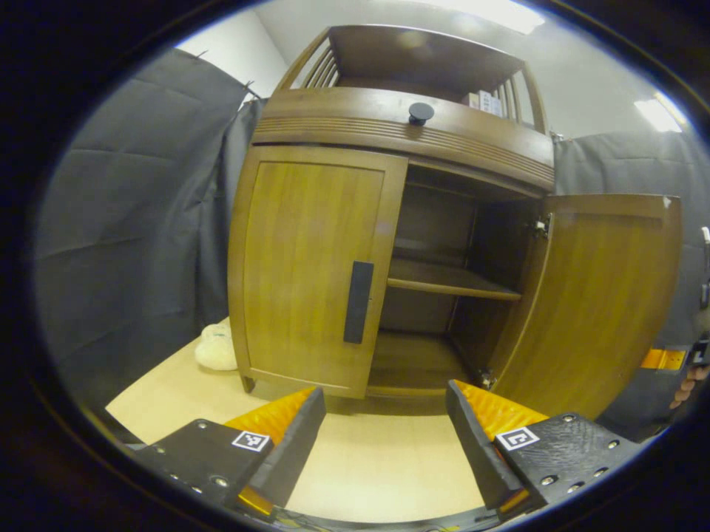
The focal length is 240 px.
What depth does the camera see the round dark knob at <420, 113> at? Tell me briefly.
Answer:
It's 11.8 inches away.
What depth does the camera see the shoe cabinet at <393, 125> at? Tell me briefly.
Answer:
It's 13.4 inches away.
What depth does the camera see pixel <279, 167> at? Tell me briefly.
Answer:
It's 14.4 inches away.
